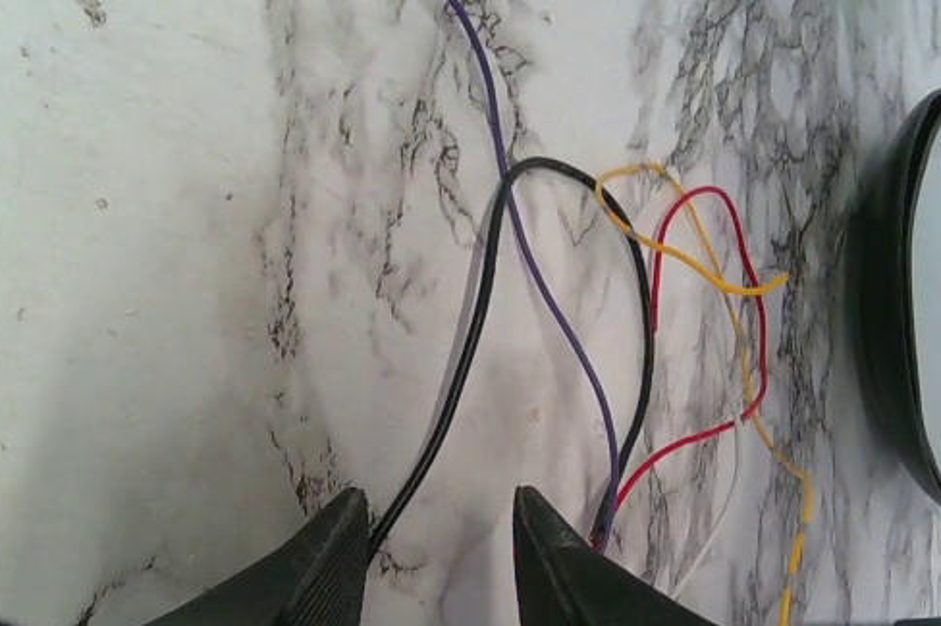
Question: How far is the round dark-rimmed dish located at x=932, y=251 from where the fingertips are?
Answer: 12.8 in.

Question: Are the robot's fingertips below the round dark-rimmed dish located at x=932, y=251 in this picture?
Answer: Yes.

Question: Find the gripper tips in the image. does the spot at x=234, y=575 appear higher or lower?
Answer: Lower.

